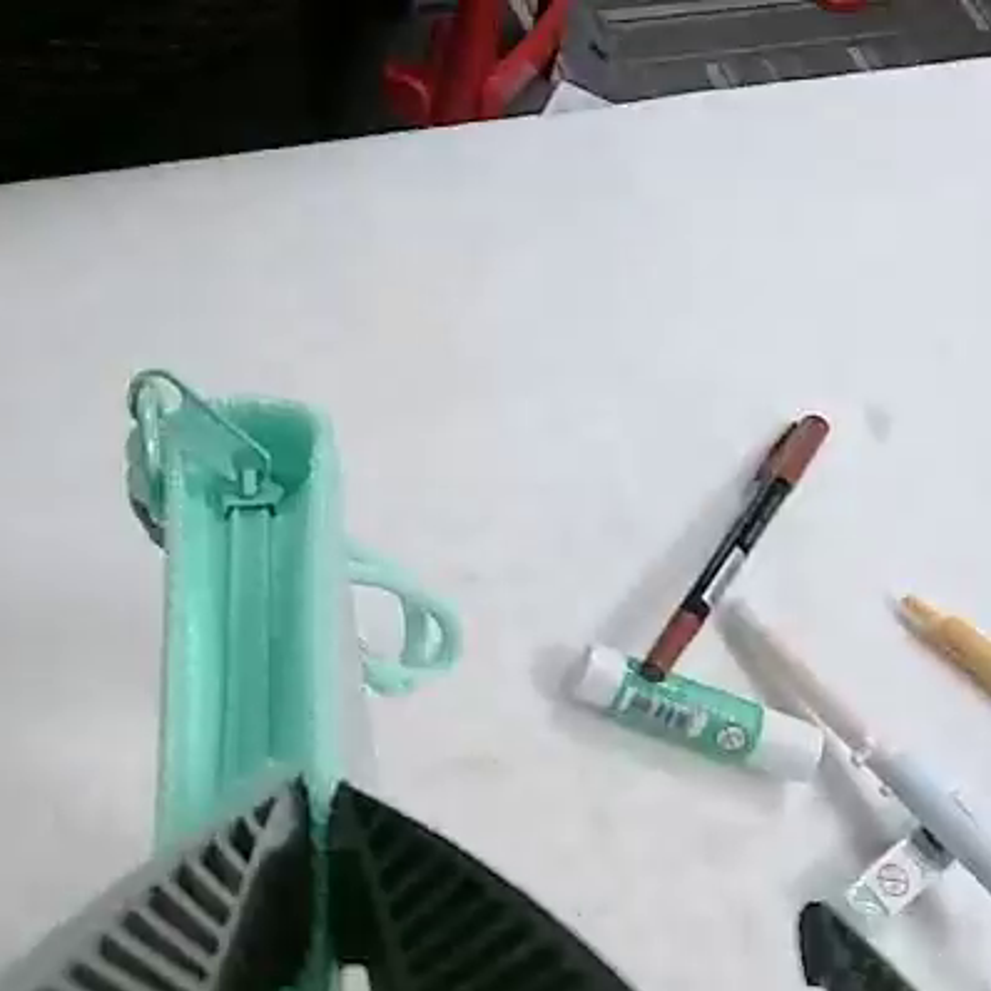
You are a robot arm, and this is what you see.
If your eyes travel down the frame, which of the white pen at (912, 783) or the brown pen at (795, 446) is the final one they meet?
=> the white pen
Calling sorted(objects, key=lambda o: o.y) on pixel coordinates with y pointing down, which is first, the white pen at (912, 783) or the brown pen at (795, 446)?
=> the brown pen
